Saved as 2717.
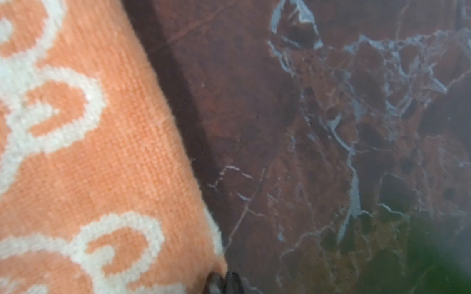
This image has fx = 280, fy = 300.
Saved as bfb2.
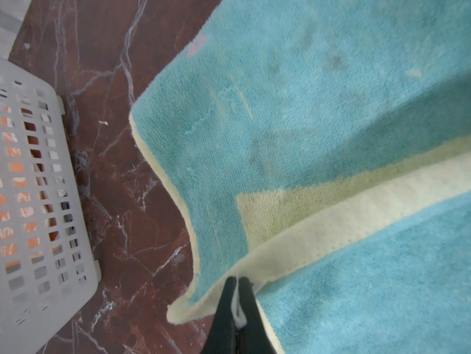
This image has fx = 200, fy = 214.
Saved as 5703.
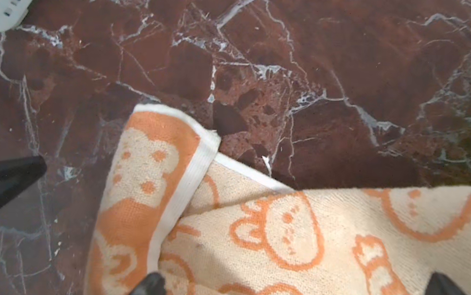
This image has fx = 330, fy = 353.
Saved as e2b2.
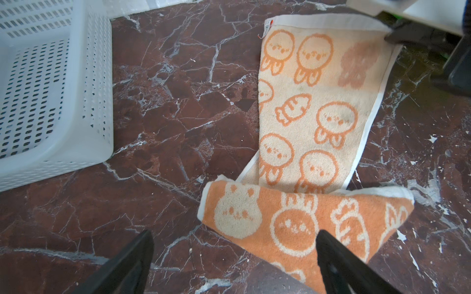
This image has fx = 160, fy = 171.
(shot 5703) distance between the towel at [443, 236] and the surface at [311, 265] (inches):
3.9
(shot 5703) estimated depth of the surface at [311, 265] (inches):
8.5
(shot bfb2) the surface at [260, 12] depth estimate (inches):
4.3
